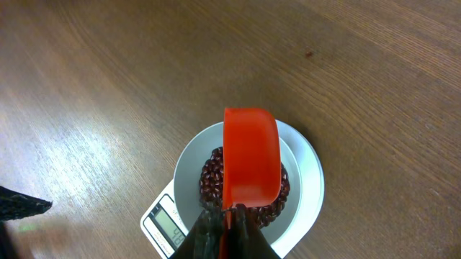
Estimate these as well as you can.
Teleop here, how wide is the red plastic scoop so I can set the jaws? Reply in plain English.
It's about 2.8 cm across.
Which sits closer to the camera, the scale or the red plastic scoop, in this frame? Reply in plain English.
The red plastic scoop sits closer.
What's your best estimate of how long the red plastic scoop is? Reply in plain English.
Looks like 5.0 cm.
